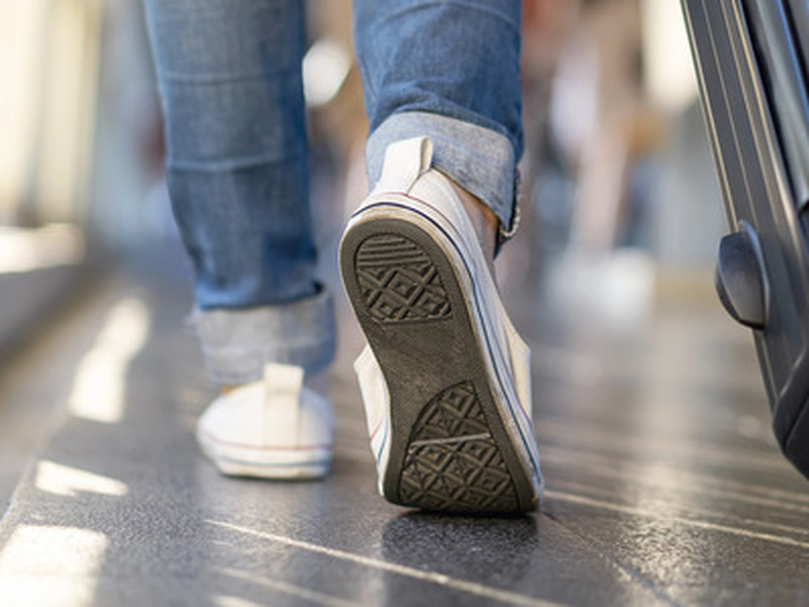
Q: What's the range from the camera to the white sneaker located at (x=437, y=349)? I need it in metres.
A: Somewhere near 1.27 meters.
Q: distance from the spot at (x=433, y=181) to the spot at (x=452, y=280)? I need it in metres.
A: Straight line: 0.07 meters.
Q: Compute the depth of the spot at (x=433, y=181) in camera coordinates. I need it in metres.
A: About 1.29 meters from the camera.
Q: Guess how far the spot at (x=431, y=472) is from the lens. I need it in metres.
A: 1.31 meters from the camera.
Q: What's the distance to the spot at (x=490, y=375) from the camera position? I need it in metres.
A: That's 1.27 meters.
